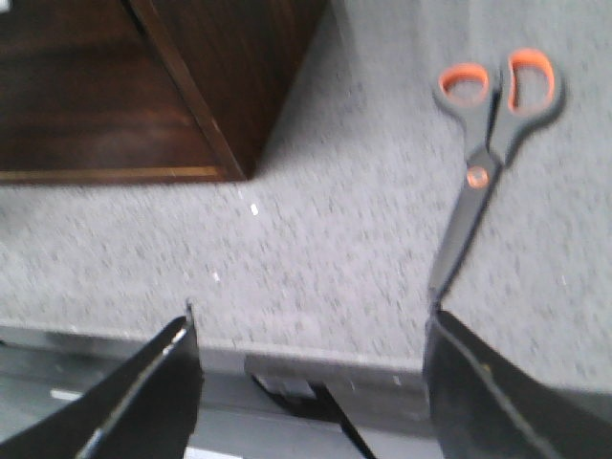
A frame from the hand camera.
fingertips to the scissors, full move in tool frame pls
right by 11.2 centimeters / up by 2.9 centimeters / forward by 18.9 centimeters
